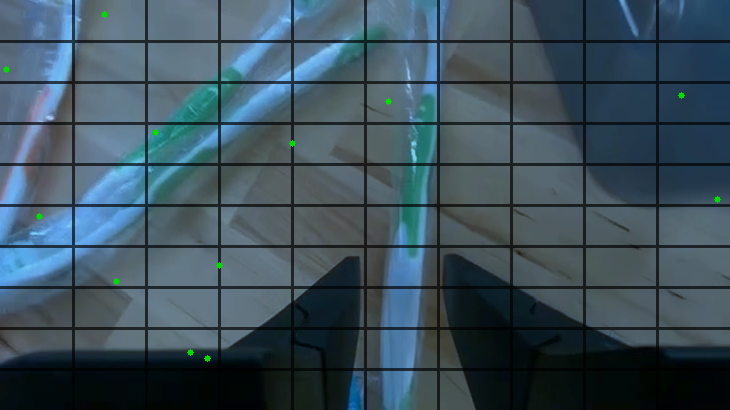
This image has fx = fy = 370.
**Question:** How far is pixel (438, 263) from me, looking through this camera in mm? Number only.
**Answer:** 132

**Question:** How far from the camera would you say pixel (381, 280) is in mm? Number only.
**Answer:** 133

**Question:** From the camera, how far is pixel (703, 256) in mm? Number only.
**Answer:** 123

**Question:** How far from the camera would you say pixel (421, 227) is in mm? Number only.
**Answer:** 131

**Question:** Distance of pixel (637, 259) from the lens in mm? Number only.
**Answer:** 125

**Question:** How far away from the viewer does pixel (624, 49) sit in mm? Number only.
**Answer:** 136

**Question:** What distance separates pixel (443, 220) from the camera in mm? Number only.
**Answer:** 135

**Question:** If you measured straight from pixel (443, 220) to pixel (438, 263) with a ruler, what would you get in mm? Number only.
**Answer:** 16

